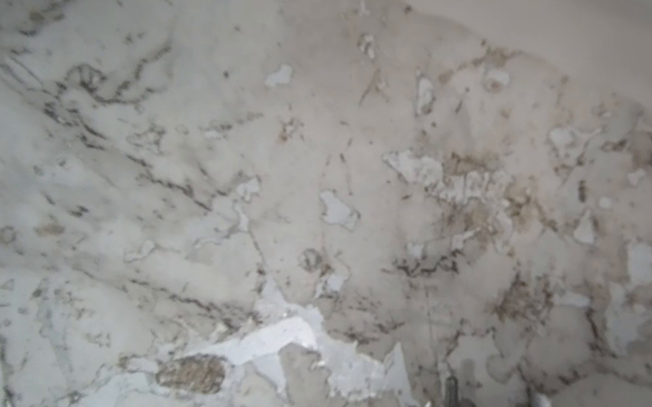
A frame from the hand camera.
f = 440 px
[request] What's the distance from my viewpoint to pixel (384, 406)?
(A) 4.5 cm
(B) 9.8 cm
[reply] B
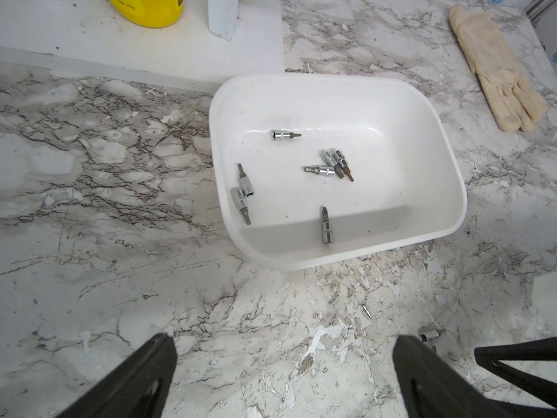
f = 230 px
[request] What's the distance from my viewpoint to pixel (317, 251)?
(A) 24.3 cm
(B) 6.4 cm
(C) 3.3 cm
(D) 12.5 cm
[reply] A
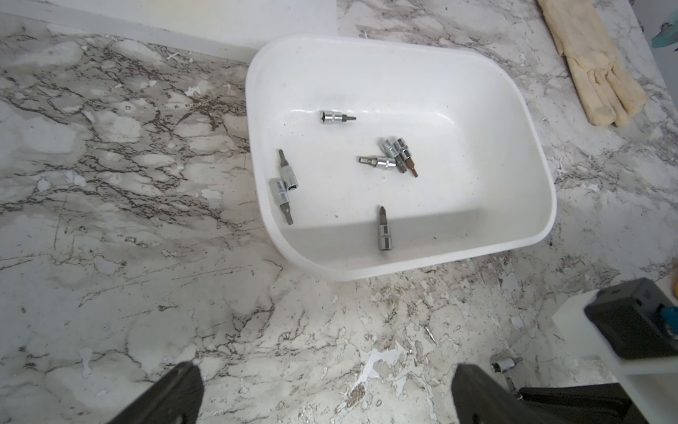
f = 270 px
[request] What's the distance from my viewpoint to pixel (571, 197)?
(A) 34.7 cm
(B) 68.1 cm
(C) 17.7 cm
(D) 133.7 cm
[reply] A
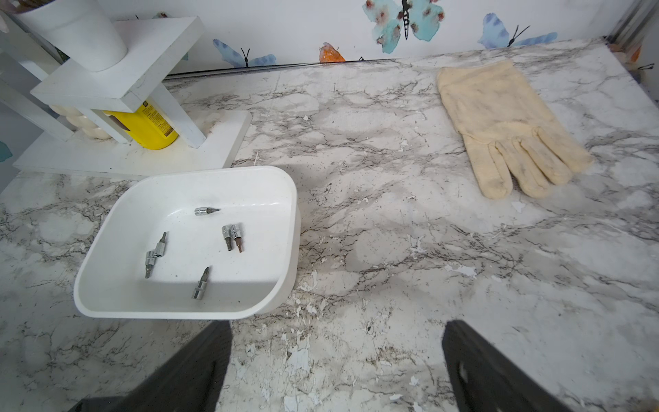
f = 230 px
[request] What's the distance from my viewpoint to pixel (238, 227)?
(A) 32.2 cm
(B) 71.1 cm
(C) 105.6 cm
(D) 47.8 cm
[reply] A
